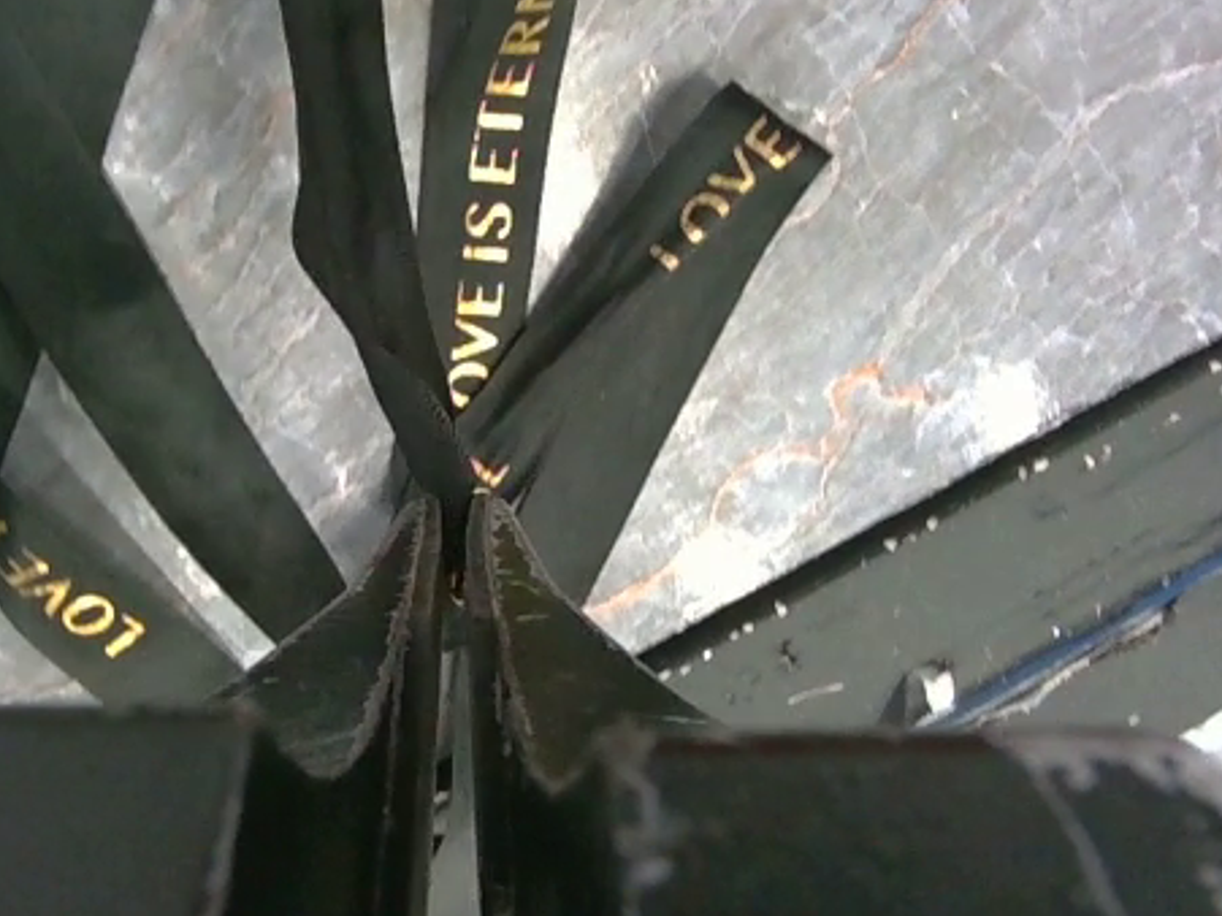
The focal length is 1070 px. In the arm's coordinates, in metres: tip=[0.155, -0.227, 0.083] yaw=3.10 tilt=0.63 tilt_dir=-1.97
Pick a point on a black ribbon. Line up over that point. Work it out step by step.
Black ribbon: pixel (1, 77)
Spot straight below the gripper: (366, 383)
Error right in the image ≈ -0.062 m
Error up in the image ≈ 0.061 m
Image right, in the arm's axes = (cos(yaw), sin(yaw)) = (cos(3.10), sin(3.10)) = (-0.999, 0.042)
Image up, in the arm's axes = (-sin(yaw), cos(yaw)) = (-0.042, -0.999)
Move = error right * image right + error up * image up = -0.062 * (-0.999, 0.042) + 0.061 * (-0.042, -0.999) = (0.059, -0.064) m
Goal = tip + move = (0.155, -0.227) + (0.059, -0.064) = (0.214, -0.291) m
Length of the move = sqrt(0.059^2 + (-0.064)^2) = 0.087 m
Lined up before moving (within 0.02 m)? 0.087 >= 0.02, so no
